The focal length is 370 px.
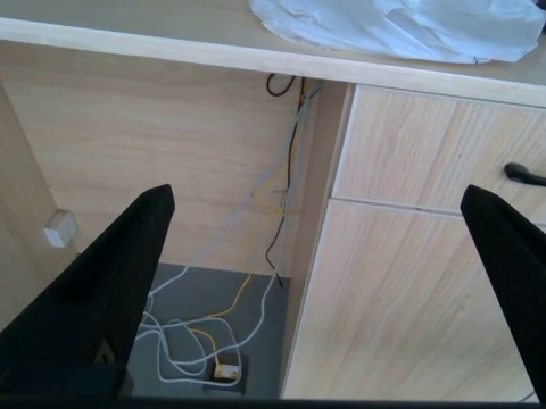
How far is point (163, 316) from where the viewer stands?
117.2 cm

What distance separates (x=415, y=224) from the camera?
0.421 m

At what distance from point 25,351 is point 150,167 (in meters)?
1.020

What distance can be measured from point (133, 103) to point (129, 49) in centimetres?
65.4

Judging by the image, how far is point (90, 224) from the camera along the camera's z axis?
1.215 meters

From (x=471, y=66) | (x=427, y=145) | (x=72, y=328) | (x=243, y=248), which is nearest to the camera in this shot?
(x=72, y=328)

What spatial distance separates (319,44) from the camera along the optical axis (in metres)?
0.319

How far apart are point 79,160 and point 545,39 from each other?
1.044 m

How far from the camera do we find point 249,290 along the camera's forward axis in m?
1.226

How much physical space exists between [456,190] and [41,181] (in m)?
1.087

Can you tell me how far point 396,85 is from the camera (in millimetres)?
311

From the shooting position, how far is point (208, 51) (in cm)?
30.8

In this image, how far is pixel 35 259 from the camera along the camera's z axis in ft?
3.659

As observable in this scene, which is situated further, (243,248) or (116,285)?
(243,248)

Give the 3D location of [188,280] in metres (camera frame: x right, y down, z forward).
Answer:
(-0.275, 0.246, 1.252)

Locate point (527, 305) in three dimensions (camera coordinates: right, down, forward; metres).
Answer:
(0.065, 0.026, 0.093)

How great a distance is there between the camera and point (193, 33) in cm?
32.2

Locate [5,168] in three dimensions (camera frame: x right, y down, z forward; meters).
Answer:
(-0.652, -0.087, 0.960)

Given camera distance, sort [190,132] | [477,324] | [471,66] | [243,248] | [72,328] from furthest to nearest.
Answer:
[243,248] → [190,132] → [477,324] → [471,66] → [72,328]

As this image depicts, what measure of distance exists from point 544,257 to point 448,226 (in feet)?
1.140

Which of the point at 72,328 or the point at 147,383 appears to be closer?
the point at 72,328

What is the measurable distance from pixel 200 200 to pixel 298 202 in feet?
0.931

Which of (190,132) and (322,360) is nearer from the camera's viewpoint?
(322,360)
